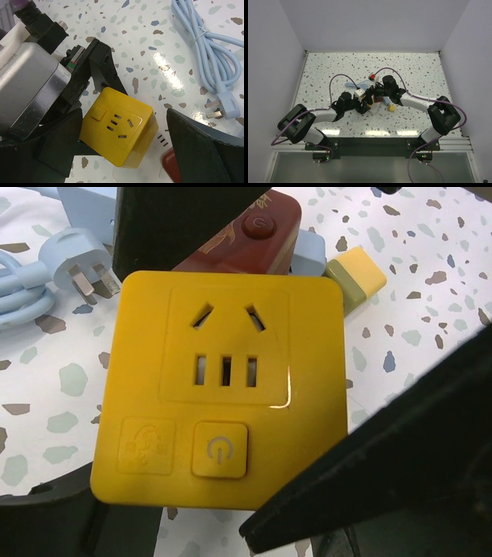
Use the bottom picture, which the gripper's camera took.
- the pale-blue three-pin plug @ (x=77, y=260) distance from fingertips: 0.13 m
- end effector lateral offset to the pale-blue block @ (x=309, y=253): Right by 0.05 m
- Euclidean distance to the yellow socket cube @ (x=223, y=387) from fingertips: 0.08 m
- measured fingertip distance to the red-brown socket block @ (x=250, y=229): 0.09 m
